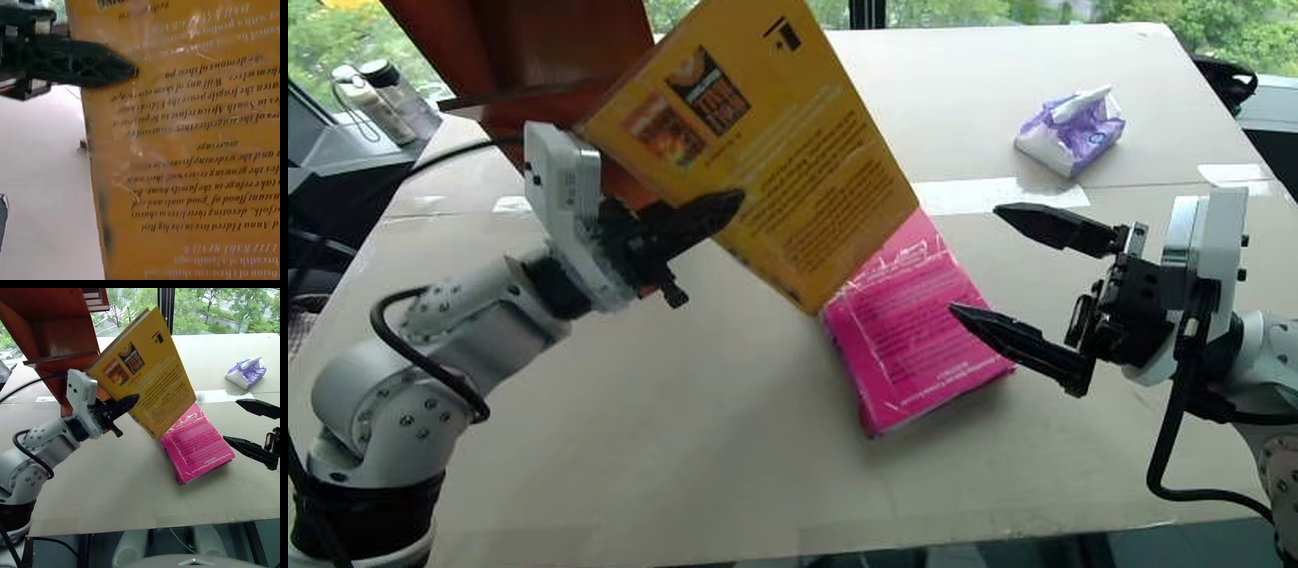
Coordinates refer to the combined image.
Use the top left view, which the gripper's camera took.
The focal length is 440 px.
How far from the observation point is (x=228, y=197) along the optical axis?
0.771ft

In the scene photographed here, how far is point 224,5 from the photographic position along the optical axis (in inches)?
8.73

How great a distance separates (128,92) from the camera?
0.819 ft

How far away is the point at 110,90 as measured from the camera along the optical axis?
10.00 inches

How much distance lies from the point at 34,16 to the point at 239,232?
0.564ft

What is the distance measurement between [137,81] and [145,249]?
0.098 meters

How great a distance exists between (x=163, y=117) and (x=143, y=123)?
0.013 metres

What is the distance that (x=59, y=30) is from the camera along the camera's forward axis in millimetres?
283

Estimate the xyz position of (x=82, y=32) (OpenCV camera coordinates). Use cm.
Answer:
(-3.3, -6.1, 25.5)

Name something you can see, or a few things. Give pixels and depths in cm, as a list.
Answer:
- book (218, 80): 22.8 cm

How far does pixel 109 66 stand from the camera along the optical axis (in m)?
0.246

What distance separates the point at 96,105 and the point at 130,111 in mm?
22

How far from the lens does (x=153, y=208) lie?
25.4cm

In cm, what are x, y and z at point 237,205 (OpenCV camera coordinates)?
(5.1, 3.4, 23.4)

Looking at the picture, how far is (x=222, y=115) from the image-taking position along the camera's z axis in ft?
0.754
